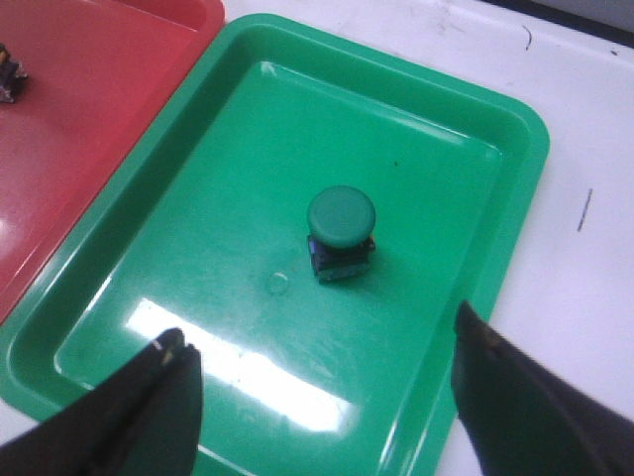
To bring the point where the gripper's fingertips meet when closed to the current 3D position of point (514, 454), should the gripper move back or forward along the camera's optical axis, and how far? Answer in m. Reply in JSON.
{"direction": "back", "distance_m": 0.032}

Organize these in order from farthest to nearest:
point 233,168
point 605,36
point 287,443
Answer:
1. point 605,36
2. point 233,168
3. point 287,443

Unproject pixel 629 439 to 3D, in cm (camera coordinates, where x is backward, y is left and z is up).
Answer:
(-6.6, -4.3, -2.9)

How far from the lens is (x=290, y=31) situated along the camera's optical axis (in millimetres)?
383

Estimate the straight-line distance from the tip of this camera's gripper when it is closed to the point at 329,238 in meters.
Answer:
0.148

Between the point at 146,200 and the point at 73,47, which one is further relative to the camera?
the point at 73,47

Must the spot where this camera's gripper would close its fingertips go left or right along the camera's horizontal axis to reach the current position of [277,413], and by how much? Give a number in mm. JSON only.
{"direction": "left", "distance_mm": 25}

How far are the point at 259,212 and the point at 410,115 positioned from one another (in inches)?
5.67

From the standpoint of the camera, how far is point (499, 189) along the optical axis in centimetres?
34.7

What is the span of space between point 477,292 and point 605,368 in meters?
0.096

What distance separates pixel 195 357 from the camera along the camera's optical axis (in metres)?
0.113

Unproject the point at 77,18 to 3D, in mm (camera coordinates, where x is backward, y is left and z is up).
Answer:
(-426, 205, 180)

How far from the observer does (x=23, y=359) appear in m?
0.289

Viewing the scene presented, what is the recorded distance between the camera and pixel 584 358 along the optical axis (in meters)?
0.311

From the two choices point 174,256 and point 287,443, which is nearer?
point 287,443

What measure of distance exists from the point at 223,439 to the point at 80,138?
24.5cm

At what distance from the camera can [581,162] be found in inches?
14.54

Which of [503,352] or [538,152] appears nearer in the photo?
[503,352]

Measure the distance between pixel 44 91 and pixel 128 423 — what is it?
39.1cm

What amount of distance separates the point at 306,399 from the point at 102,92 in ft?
0.935

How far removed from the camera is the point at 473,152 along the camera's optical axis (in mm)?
373

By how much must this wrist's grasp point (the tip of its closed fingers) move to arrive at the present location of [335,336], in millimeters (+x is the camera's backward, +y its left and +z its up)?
(-199, -11, -39)

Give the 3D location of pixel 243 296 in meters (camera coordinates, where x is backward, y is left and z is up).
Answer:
(-0.325, 0.047, -0.046)

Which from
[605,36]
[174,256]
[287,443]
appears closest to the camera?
[287,443]

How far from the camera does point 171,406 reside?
3.85 inches

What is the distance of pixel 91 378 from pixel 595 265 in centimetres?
33.8

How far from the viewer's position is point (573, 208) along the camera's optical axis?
0.353 metres
